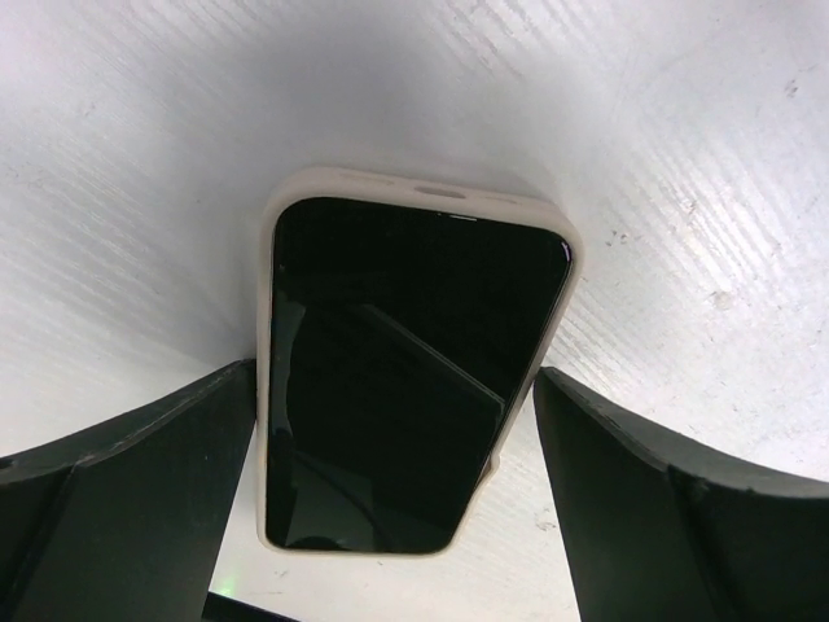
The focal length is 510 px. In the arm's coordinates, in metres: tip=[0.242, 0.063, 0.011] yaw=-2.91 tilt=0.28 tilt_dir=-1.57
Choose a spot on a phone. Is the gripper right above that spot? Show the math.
Phone: at (404, 402)
Spot straight below the gripper: (394, 375)
Offset right in the picture ≈ 0.003 m
Offset up in the picture ≈ -0.002 m
Picture right, in the arm's axes = (cos(yaw), sin(yaw)) = (cos(-2.91), sin(-2.91)) = (-0.973, -0.230)
Picture up, in the arm's axes = (-sin(yaw), cos(yaw)) = (0.230, -0.973)
Move = offset right × picture right + offset up × picture up = 0.003 × (-0.973, -0.230) + (-0.002) × (0.230, -0.973) = (-0.003, 0.001) m
New position = tip + move = (0.242, 0.063) + (-0.003, 0.001) = (0.239, 0.064) m
Length of the move = √((-0.003)² + 0.001²) = 0.003 m
Lined up (within 0.02 m)? 0.003 < 0.02, so yes
